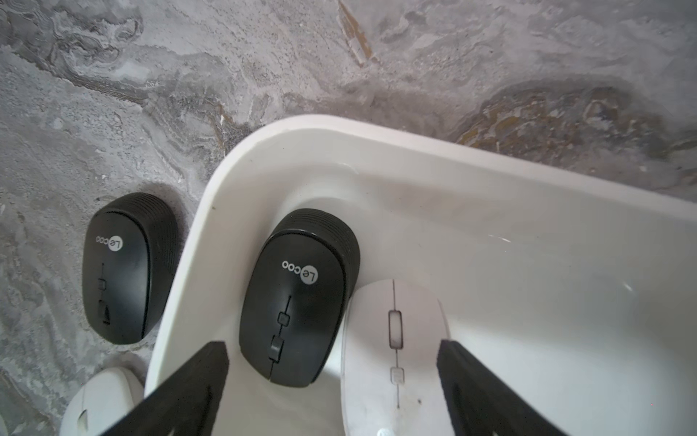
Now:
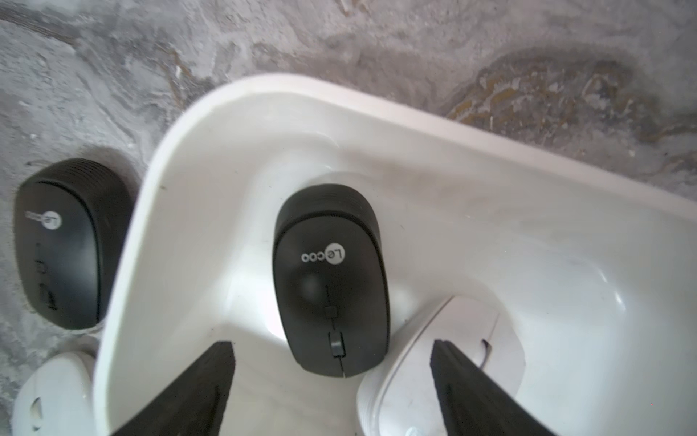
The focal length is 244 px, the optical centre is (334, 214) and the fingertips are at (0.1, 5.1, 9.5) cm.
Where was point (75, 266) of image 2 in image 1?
[129, 284]
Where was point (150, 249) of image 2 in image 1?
[199, 261]
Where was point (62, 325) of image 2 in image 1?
[111, 340]
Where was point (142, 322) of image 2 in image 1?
[188, 327]
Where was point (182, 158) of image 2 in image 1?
[229, 185]
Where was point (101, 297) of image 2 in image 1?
[147, 313]
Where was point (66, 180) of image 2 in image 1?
[130, 210]
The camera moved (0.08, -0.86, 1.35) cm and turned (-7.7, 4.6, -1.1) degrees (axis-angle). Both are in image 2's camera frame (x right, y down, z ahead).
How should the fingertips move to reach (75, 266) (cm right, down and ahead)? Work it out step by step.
Same point in image 1: (129, 284)
Lens distortion: small
Corrected for the turn = (129, 284) rotated by (7.7, -4.6, 1.1) degrees = (99, 249)
Shift in x = 99 − 75 = 24 px
Pixels from centre = 99 − 334 = -235 px
Depth = (focal length × move right − pixels from centre × move ahead) / shift = (244 × 0.08 − (-235) × 1.35) / 24 = (19.52 − (-317.25)) / 24 = 336.77 / 24 = 14.0 cm
Right of the camera ≈ -14.9 cm
Down from the camera ≈ 2.8 cm
Offset = (right, down, depth) − fingertips = (-14.9, 2.8, 14.0) − (0.1, 5.1, 9.5) = (-15.0, -2.3, 4.5) cm
Between the fingers? no
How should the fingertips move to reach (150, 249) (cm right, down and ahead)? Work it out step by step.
Same point in image 1: (199, 261)
Lens distortion: small
Corrected for the turn = (199, 261) rotated by (7.7, -4.6, 1.1) degrees = (174, 226)
Shift in x = 174 − 150 = 24 px
Pixels from centre = 174 − 334 = -160 px
Depth = (focal length × move right − pixels from centre × move ahead) / shift = (244 × 0.08 − (-160) × 1.35) / 24 = (19.52 − (-216)) / 24 = 235.52 / 24 = 9.8 cm
Right of the camera = (x − centre x) × depth / focal length = (150 − 334) × 9.8 / 244 = -7.4 cm
Down from the camera = (y − centre y) × depth / focal length = (249 − 214) × 9.8 / 244 = 1.4 cm
Offset = (right, down, depth) − fingertips = (-7.4, 1.4, 9.8) − (0.1, 5.1, 9.5) = (-7.5, -3.7, 0.3) cm
Between the fingers? no
